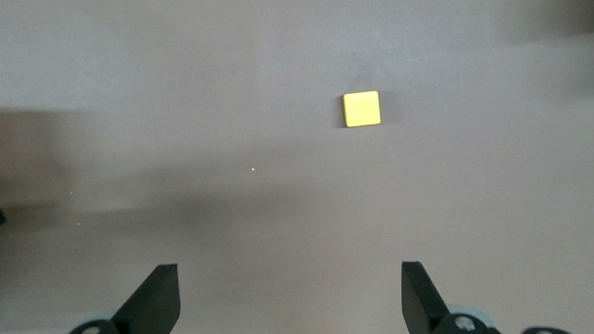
Q: What is the forward (approach-axis) distance from the jaw tips to the yellow block? A rough figure will do. Don't use digits.
A: Forty-two centimetres.
Q: You're looking through the wrist camera. How would you move to aim straight at the yellow block? A rough figure will do. Don't use digits.
A: Nine centimetres to the right, five centimetres up.
